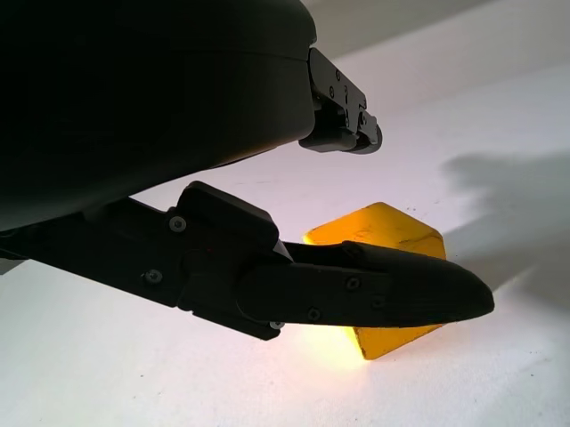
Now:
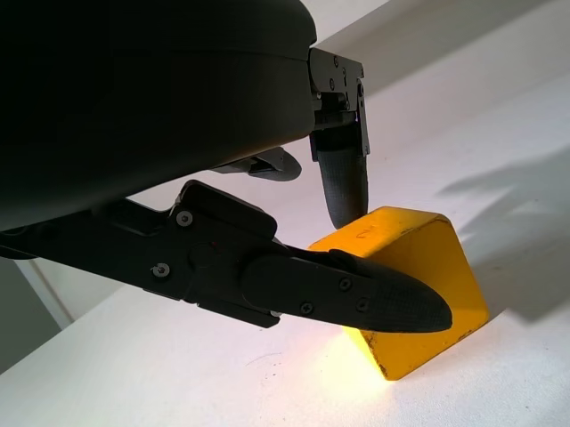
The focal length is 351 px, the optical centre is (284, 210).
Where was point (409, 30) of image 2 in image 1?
out of view
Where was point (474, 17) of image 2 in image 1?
out of view
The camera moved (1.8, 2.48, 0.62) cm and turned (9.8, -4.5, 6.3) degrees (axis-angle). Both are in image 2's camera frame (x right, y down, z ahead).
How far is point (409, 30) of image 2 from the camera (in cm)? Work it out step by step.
In image 1: out of view, so can't triangulate
Depth by eye: about 57.1 cm
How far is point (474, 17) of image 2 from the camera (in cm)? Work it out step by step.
In image 1: out of view, so can't triangulate
Depth by eye: about 53.9 cm
